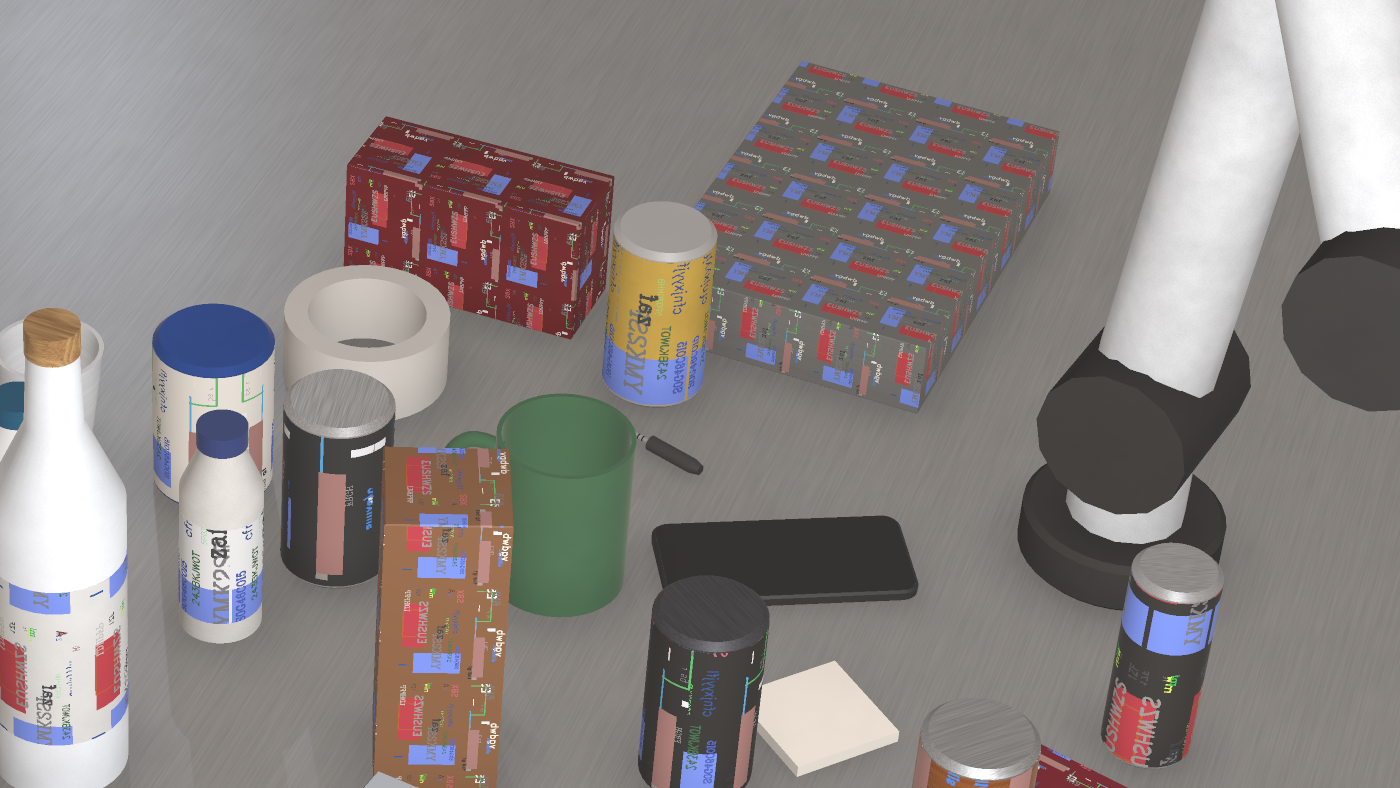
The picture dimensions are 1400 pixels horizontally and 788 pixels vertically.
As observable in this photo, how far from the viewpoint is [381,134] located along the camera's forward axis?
2618mm

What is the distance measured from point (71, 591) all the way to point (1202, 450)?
688mm

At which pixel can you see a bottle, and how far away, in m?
[221,533], 2.284 m

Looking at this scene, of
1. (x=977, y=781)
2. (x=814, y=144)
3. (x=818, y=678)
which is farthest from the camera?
(x=814, y=144)

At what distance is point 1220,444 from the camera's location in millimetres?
2572

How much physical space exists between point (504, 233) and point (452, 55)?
33.7cm

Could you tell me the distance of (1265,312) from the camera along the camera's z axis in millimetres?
2697

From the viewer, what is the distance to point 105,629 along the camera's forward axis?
7.087 ft

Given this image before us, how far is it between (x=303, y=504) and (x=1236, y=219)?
573 millimetres

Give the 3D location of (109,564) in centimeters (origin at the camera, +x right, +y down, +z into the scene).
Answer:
(-31.9, 9.2, 213.7)

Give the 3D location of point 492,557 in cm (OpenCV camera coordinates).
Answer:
(-11.2, 8.9, 214.0)

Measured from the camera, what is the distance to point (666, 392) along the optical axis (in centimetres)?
254.3

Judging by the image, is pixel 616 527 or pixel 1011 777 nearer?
pixel 1011 777

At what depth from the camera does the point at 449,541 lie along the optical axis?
83.92 inches

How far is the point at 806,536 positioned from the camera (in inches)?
96.32

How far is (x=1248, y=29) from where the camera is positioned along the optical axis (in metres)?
2.192

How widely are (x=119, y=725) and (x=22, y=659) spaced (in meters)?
0.082

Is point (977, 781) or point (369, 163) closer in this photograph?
point (977, 781)
